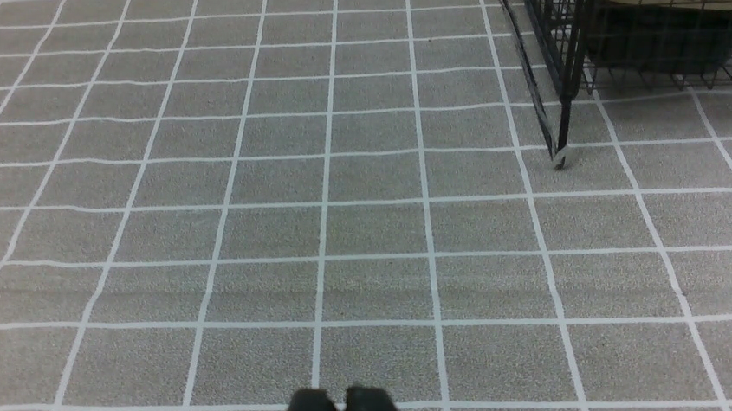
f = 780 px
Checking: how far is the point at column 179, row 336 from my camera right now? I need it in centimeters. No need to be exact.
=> Around 31 centimeters.
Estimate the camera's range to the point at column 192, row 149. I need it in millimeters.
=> Approximately 409 millimeters.
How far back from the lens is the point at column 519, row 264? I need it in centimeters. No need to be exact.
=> Roughly 33 centimeters from the viewpoint.
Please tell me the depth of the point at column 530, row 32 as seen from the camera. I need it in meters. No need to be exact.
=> Maybe 0.49 meters.
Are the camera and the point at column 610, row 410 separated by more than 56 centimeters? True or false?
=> false
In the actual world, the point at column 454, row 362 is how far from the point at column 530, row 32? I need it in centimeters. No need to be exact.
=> 26 centimeters or so.
